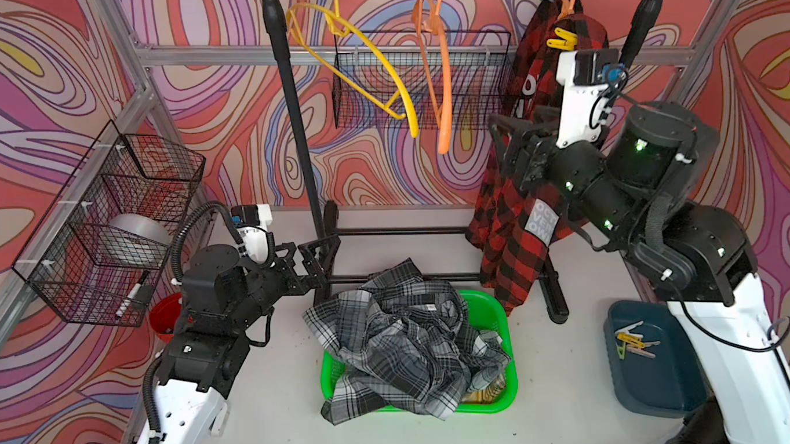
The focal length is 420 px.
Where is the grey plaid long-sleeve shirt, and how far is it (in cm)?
(404, 341), 76.9 cm
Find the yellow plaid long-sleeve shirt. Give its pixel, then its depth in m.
(480, 396), 0.838 m
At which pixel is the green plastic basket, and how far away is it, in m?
(487, 312), 0.922 m
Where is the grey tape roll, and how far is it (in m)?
(132, 236), 0.701 m
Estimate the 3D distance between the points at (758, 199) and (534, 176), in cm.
59.3
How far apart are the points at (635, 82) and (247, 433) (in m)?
1.141
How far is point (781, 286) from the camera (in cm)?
72.5
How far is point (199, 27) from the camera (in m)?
0.876
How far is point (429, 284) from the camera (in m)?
0.892
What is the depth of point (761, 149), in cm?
76.3
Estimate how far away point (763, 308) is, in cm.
37.8
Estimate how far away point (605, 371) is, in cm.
92.3
